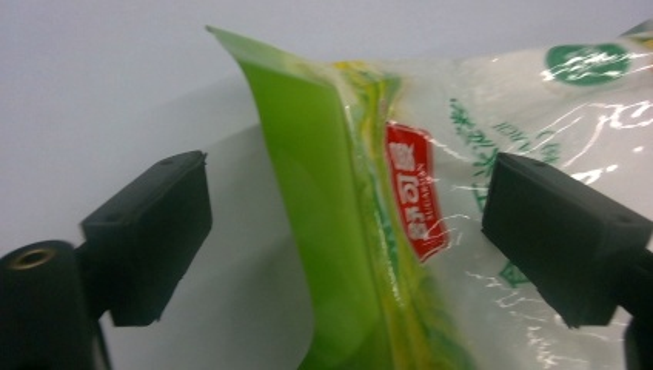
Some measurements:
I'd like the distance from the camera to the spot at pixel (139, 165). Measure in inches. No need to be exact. 5
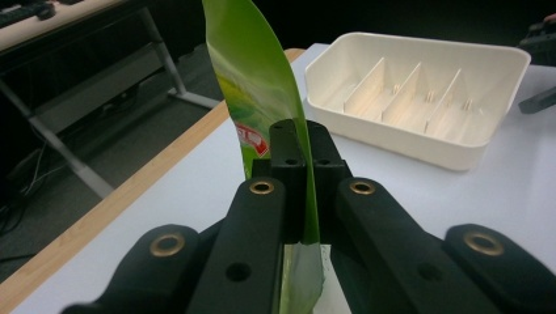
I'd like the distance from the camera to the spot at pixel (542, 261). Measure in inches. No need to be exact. 10
